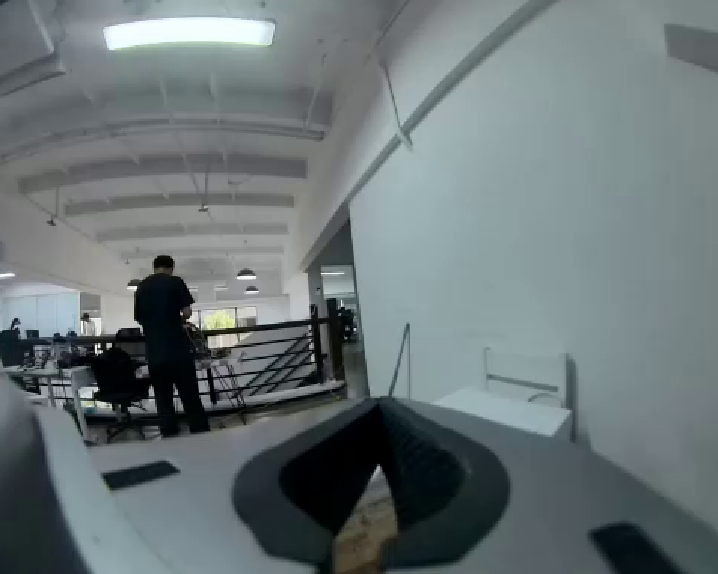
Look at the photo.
What's the distance between the spot at pixel (187, 357) and the spot at pixel (490, 303) in m?
roughly 2.27m
am i right that the spot at pixel (335, 119) is further from camera than the spot at pixel (213, 172)
Return a boolean.
false
Quick one: depth of the spot at pixel (490, 303) in m?
roughly 0.81m
Give the 3D distance separating the spot at pixel (213, 172) and the spot at pixel (335, 119). (Unit: m)
roughly 2.08m
depth from camera for the spot at pixel (322, 164)
(Unit: m)
roughly 2.71m
Depth comparison between the spot at pixel (187, 357) and the spot at pixel (326, 231): which is farther?
the spot at pixel (326, 231)
what is distance of the spot at pixel (293, 95) to the camera
(Unit: m)
roughly 2.13m
